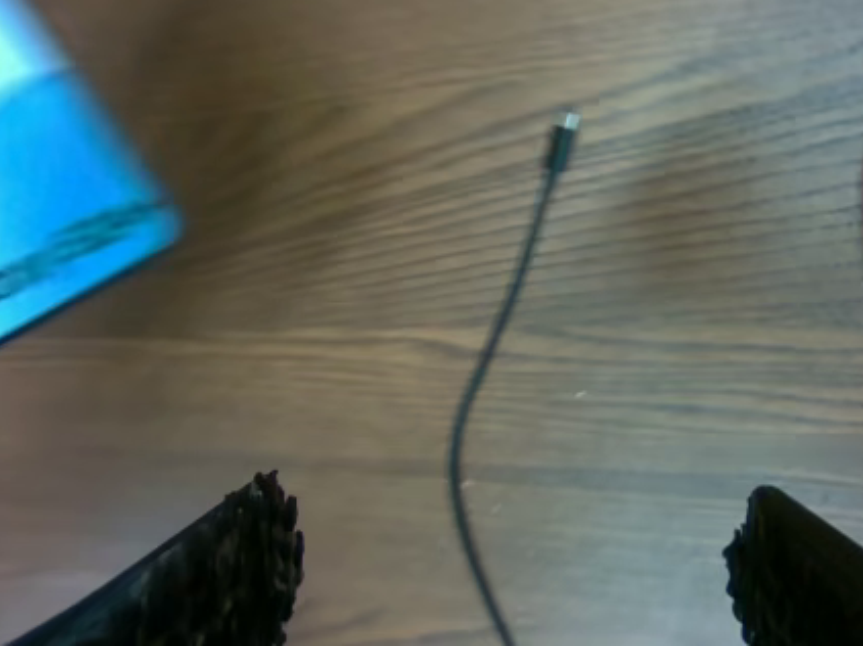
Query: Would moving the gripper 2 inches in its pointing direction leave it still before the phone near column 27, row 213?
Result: Yes
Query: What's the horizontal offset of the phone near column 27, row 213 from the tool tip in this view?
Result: Left 13.2 centimeters
